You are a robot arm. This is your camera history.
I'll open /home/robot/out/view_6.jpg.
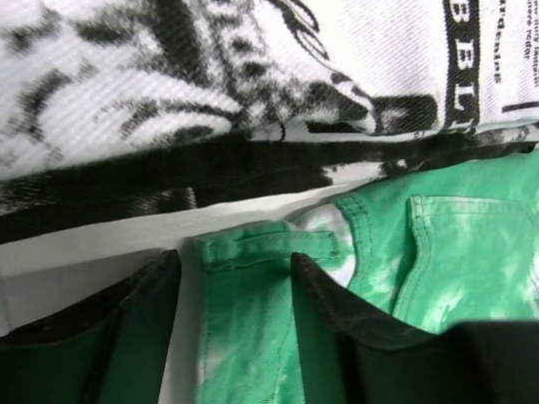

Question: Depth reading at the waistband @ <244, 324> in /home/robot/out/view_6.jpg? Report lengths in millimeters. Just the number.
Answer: 152

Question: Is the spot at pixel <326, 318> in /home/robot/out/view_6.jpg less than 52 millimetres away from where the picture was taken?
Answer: No.

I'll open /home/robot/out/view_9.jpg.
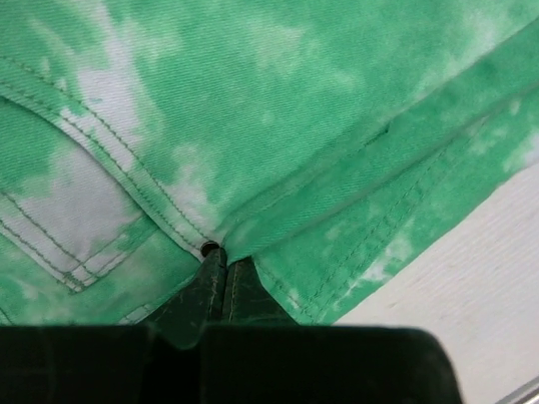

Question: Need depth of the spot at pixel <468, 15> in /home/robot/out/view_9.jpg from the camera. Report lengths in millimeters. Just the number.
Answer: 150

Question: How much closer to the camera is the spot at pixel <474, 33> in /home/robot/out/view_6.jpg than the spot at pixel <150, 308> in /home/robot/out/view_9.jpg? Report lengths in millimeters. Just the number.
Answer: 30

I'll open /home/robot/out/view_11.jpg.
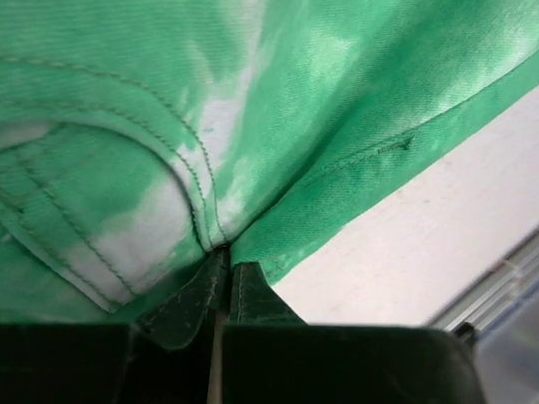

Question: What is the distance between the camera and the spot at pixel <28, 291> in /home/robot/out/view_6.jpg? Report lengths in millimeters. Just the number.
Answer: 124

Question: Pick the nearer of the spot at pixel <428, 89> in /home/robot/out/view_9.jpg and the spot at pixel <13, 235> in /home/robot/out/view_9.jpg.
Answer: spot at pixel <13, 235> in /home/robot/out/view_9.jpg

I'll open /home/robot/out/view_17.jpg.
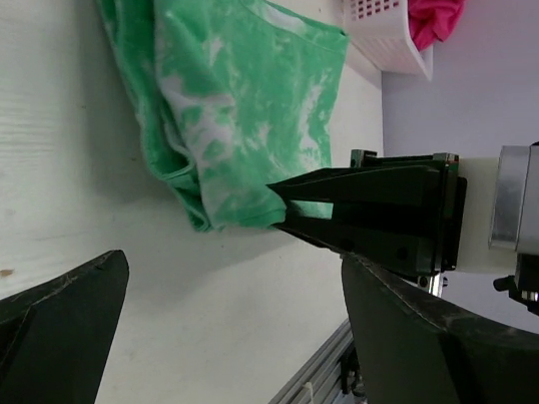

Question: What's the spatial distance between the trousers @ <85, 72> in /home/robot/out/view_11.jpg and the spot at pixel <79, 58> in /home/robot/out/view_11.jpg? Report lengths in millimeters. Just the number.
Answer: 4

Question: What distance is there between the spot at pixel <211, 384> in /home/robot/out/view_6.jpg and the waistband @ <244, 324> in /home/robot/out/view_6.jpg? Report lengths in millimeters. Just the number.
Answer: 27

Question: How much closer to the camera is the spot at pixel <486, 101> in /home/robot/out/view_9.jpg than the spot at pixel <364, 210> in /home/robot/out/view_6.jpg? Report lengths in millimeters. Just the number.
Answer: 29

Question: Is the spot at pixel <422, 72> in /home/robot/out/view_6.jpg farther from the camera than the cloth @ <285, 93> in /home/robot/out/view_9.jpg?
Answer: No.

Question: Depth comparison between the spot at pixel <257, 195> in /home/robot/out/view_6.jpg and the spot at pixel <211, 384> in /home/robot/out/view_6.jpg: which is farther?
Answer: spot at pixel <211, 384> in /home/robot/out/view_6.jpg

